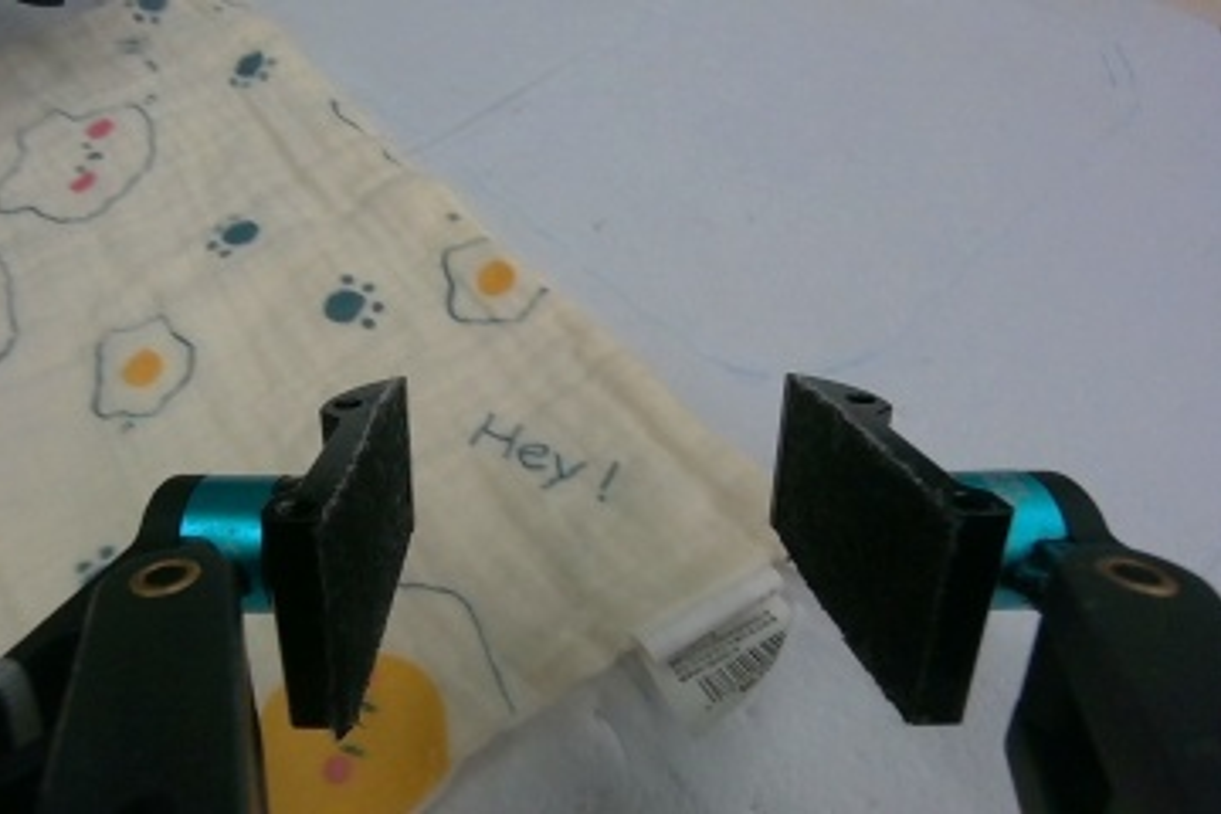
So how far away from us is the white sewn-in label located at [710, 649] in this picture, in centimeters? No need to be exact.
14 cm
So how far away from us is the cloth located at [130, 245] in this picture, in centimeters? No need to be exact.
21 cm
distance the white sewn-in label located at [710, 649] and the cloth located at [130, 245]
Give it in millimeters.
187 mm
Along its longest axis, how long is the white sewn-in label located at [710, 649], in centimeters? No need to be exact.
3 cm
